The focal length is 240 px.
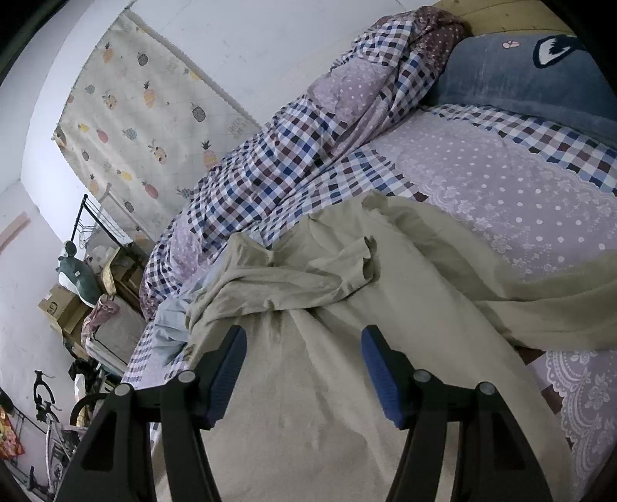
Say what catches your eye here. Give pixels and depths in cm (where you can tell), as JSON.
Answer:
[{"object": "blue pillow", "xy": [513, 82]}, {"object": "rumpled checked quilt", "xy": [292, 154], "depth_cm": 67.5}, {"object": "light blue cloth", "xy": [169, 327], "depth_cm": 56.2}, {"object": "bed", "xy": [501, 186], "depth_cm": 23.5}]

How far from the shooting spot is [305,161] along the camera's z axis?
67.8 centimetres

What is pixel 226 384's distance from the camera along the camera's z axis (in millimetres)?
82

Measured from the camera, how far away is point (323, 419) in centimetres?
19.5

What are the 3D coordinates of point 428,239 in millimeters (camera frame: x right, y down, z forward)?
(159, -36, 274)

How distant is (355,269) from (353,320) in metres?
0.07

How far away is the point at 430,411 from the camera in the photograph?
5.4cm

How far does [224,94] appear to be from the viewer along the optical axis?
0.91 metres

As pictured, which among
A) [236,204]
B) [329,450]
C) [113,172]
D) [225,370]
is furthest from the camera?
[113,172]

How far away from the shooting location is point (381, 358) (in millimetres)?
85

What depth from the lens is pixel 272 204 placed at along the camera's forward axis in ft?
2.50

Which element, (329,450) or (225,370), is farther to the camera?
(329,450)

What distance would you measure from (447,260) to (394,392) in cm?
21.8

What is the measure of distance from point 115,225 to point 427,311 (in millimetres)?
1916

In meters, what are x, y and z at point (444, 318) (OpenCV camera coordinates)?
(0.118, 0.043, 0.173)

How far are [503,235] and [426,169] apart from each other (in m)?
0.22

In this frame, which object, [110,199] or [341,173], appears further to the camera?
[110,199]

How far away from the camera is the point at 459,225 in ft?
0.81
